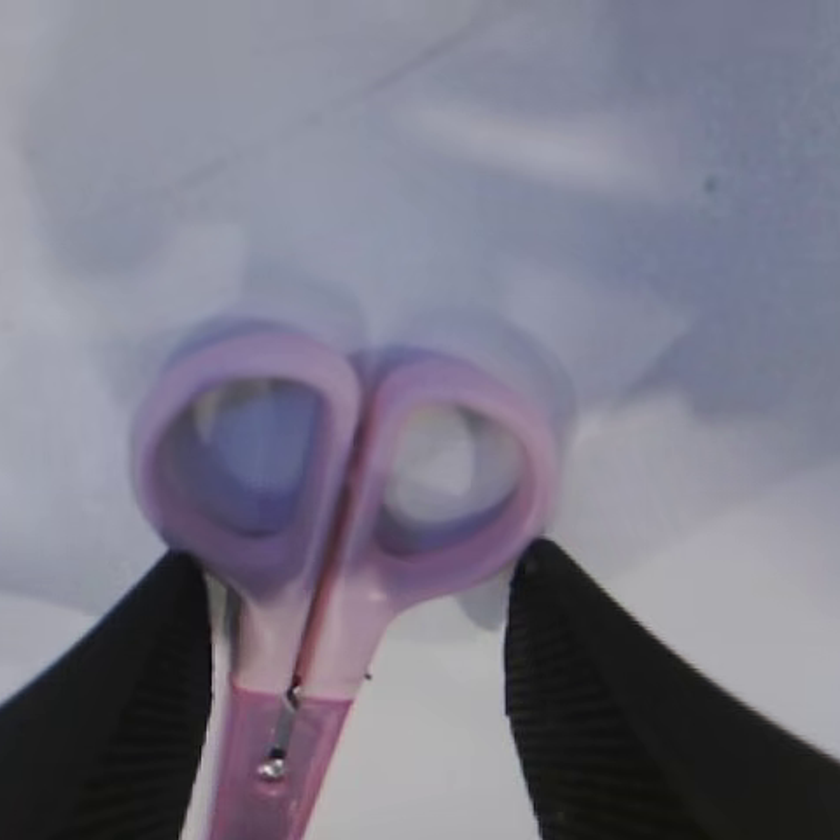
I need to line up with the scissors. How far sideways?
left by 5 mm
